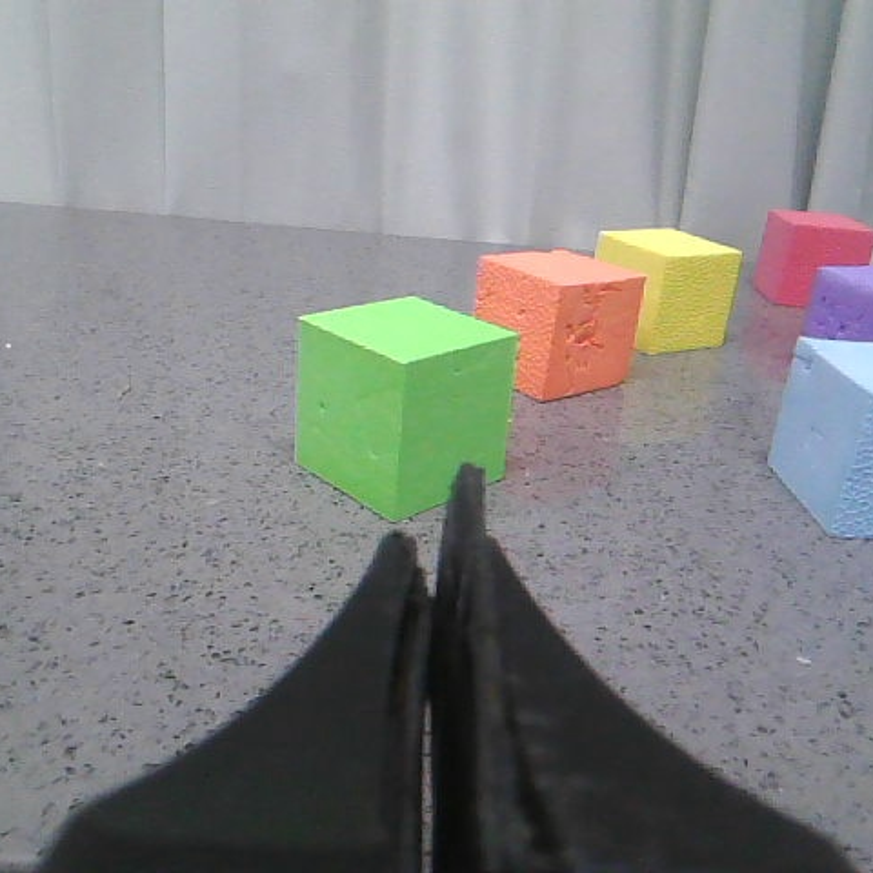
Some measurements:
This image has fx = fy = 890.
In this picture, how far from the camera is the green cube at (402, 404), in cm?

About 30.4 centimeters from the camera.

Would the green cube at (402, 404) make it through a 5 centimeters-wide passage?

No

